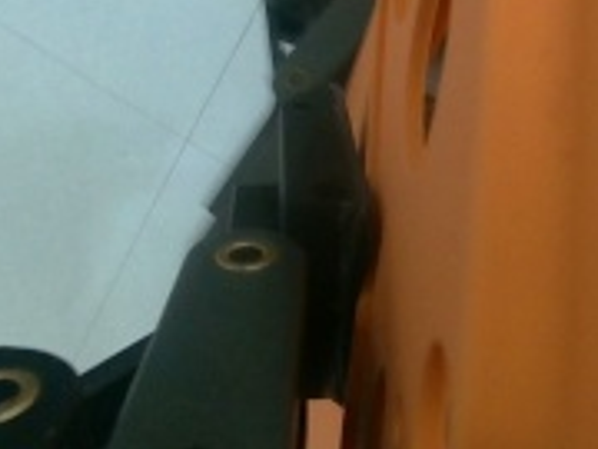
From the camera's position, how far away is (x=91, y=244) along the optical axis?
24.6 cm

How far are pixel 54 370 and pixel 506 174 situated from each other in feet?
0.151

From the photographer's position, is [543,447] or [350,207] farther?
[350,207]

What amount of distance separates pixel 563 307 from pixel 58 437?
0.043m

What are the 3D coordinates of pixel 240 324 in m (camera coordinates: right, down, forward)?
(-0.006, 0.010, 0.074)

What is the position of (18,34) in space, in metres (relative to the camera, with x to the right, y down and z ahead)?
(-0.107, -0.073, 0.277)

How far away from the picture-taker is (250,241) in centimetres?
8.6

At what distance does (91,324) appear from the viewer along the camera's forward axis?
0.231 meters

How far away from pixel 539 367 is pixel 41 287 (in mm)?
204

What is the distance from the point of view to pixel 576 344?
0.048m

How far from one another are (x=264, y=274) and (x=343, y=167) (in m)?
0.021

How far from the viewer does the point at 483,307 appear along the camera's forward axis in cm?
5.0

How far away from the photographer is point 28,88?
0.874 ft

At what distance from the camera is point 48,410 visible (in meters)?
0.065

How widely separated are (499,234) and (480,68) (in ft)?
0.044

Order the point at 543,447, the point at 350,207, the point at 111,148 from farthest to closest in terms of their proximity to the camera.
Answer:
the point at 111,148, the point at 350,207, the point at 543,447

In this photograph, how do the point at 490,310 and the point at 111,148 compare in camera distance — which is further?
the point at 111,148

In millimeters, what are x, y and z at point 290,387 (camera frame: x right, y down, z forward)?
(-1, 15, 66)

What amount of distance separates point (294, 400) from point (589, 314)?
0.091 feet

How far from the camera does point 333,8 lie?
0.452 ft

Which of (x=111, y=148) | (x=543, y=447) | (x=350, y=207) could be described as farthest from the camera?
(x=111, y=148)

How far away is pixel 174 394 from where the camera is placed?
0.213ft
